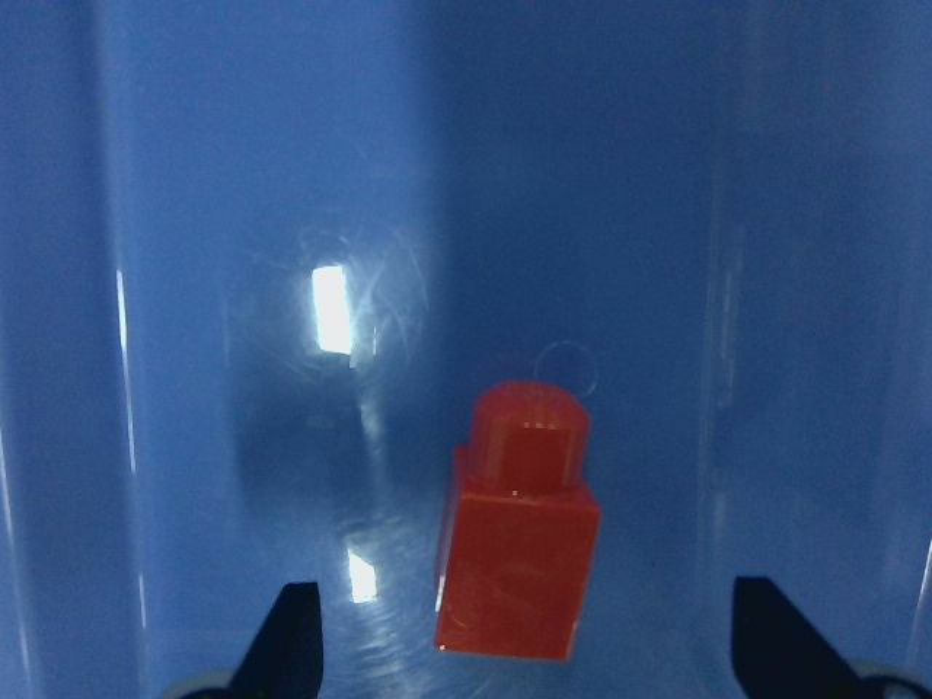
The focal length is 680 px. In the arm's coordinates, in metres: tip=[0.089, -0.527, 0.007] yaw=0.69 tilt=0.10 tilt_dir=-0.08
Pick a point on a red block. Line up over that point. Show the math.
Red block: at (522, 510)
Going straight down, the gripper lands at: (522, 594)
Gap right in the image ≈ -0.003 m
Gap up in the image ≈ 0.028 m
Image right, in the arm's axes = (cos(yaw), sin(yaw)) = (cos(0.69), sin(0.69)) = (0.771, 0.637)
Image up, in the arm's axes = (-sin(yaw), cos(yaw)) = (-0.637, 0.771)
Move = gap right × image right + gap up × image up = -0.003 × (0.771, 0.637) + 0.028 × (-0.637, 0.771) = (-0.020, 0.020) m
Target = tip + move = (0.089, -0.527) + (-0.020, 0.020) = (0.069, -0.507) m
Distance to move = √((-0.020)² + 0.020²) = 0.028 m
Lined up already (within 0.02 m)? 0.028 ≥ 0.02, so no
